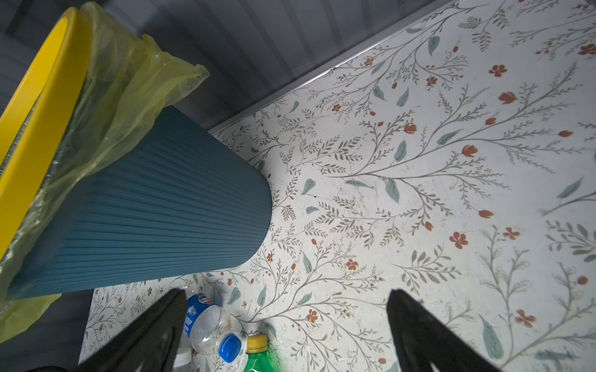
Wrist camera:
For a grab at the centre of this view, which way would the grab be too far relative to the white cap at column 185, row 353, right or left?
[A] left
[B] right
B
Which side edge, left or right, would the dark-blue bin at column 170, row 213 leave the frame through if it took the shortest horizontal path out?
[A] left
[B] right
A
